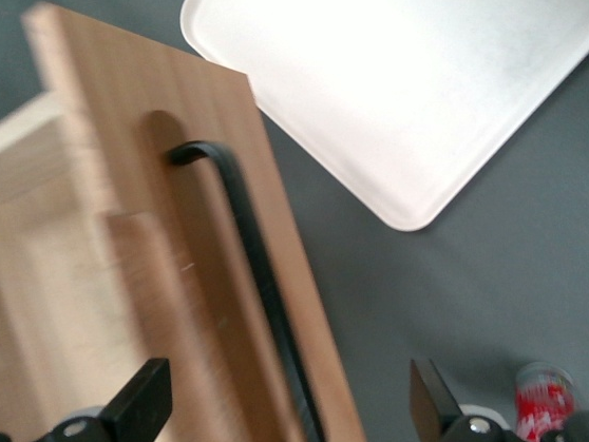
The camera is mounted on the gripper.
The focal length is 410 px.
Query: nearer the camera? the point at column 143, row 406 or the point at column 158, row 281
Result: the point at column 143, row 406
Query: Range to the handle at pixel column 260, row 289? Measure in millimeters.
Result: 196 millimeters
